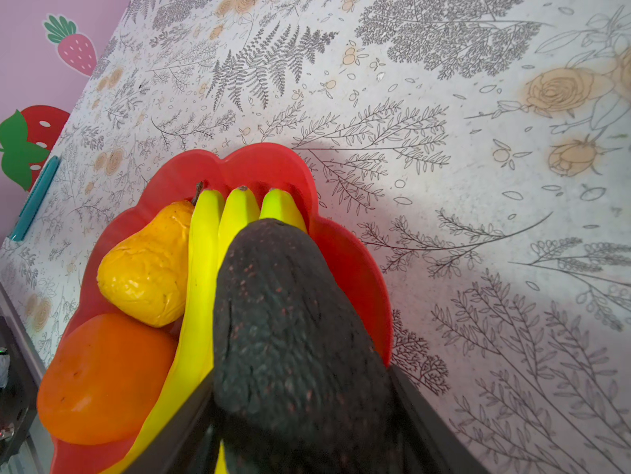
If the orange at (106, 374) and the black avocado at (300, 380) were packed into a tray keeping their left-to-right order from the photo, which end would the orange at (106, 374) go in, right or left? Format: JSON
=> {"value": "left"}
If this image were projected onto a thin translucent screen, which side of the orange at (106, 374) would the black avocado seem to be on, right or left, to someone standing beside the projector? Format: JSON
=> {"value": "right"}
A list sorted from nearest to farthest from the camera puts the black avocado before the orange at (106, 374). Is that order correct or wrong? Format: JSON
=> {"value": "correct"}
If a fog effect that thickens with distance were added to this image, which of the orange at (106, 374) or the black avocado would stay more clearly visible? Format: JSON
=> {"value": "the black avocado"}
